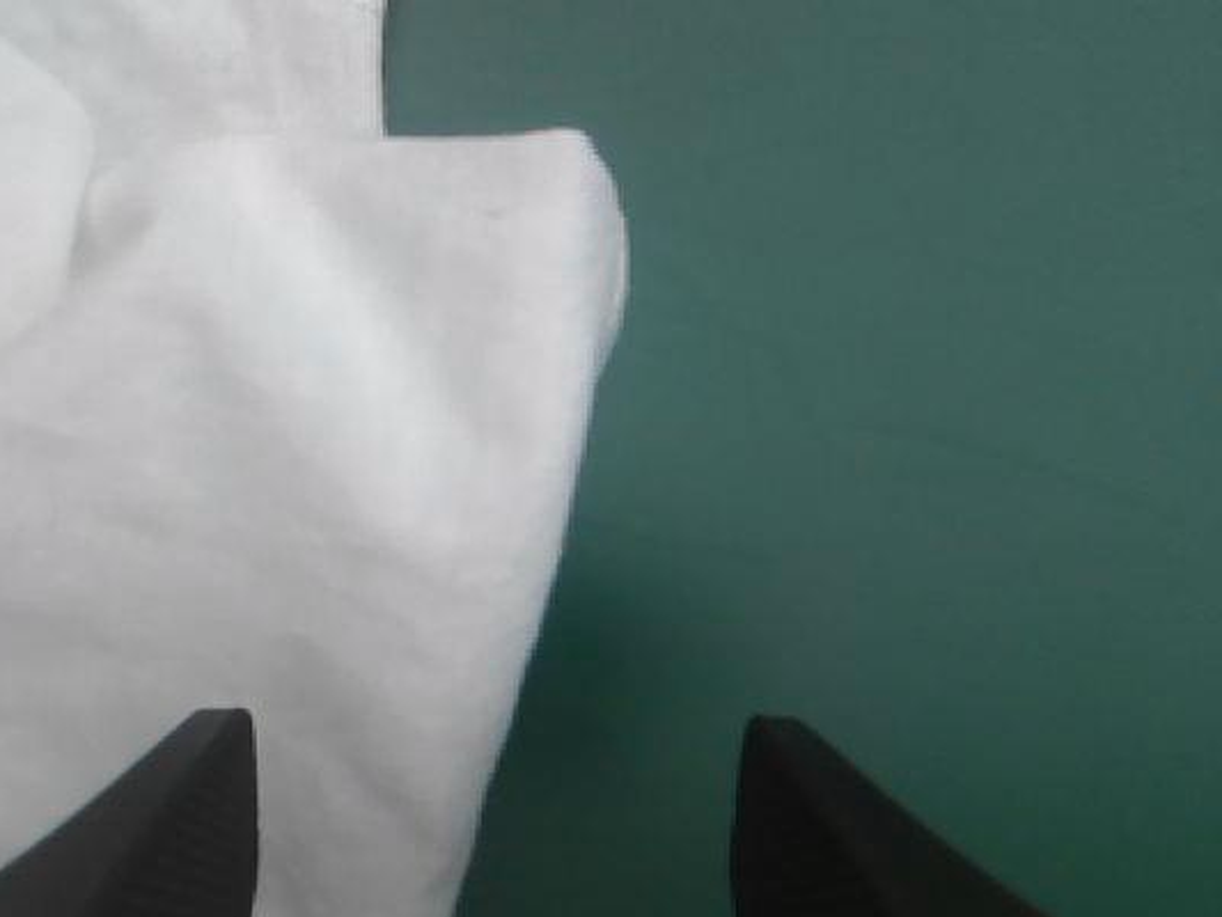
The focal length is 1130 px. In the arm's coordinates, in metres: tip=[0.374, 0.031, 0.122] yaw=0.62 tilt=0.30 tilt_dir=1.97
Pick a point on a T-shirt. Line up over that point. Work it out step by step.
T-shirt: pixel (166, 505)
Going straight down, the gripper lands at: (476, 706)
Error right in the picture ≈ -0.042 m
Error up in the picture ≈ 0.027 m
Picture right, in the arm's axes = (cos(yaw), sin(yaw)) = (cos(0.62), sin(0.62)) = (0.814, 0.581)
Picture up, in the arm's axes = (-sin(yaw), cos(yaw)) = (-0.581, 0.814)
Move = error right × picture right + error up × picture up = -0.042 × (0.814, 0.581) + 0.027 × (-0.581, 0.814) = (-0.050, -0.002) m
Target = tip + move = (0.374, 0.031) + (-0.050, -0.002) = (0.324, 0.029) m
Distance to move = √((-0.050)² + (-0.002)²) = 0.050 m
Lined up already (within 0.02 m)? 0.050 ≥ 0.02, so no
